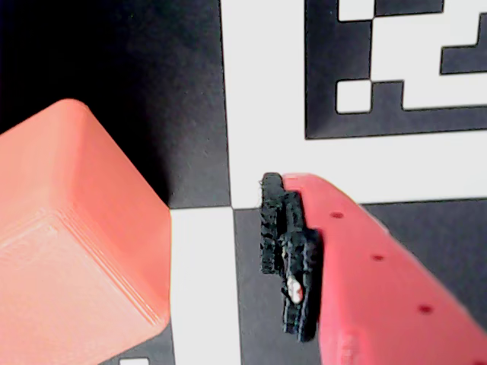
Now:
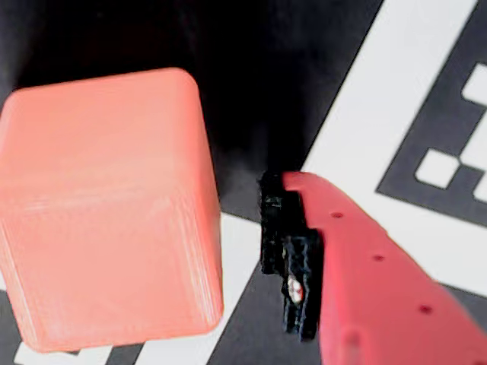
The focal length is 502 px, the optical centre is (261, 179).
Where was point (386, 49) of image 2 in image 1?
[251, 16]
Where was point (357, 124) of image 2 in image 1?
[261, 95]
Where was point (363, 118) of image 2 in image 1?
[264, 87]
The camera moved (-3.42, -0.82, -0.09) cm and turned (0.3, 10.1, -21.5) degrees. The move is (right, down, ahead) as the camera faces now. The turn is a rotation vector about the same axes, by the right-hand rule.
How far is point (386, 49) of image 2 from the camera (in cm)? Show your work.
Same point in image 1: (251, 16)
Lens distortion: small
With the camera's turn undone = (251, 16) rotated by (-0.3, -10.1, 21.5) degrees = (224, 9)
Disparity in x = 224 - 386 = -162 px
Pixels from centre = 224 - 261 = -37 px
Depth = (focal length * move right - pixels from centre * move ahead) / disparity = (502 * (-3.42) - (-37) * (-0.09)) / (-162) = (-1716.84 - 3.33) / (-162) = -1720.17 / (-162) = 10.6 cm
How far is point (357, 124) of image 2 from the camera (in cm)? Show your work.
Same point in image 1: (261, 95)
Lens distortion: small
With the camera's turn undone = (261, 95) rotated by (-0.3, -10.1, 21.5) degrees = (205, 86)
Disparity in x = 205 - 357 = -152 px
Pixels from centre = 205 - 261 = -56 px
Depth = (focal length * move right - pixels from centre * move ahead) / disparity = (502 * (-3.42) - (-56) * (-0.09)) / (-152) = (-1716.84 - 5.04) / (-152) = -1721.88 / (-152) = 11.3 cm
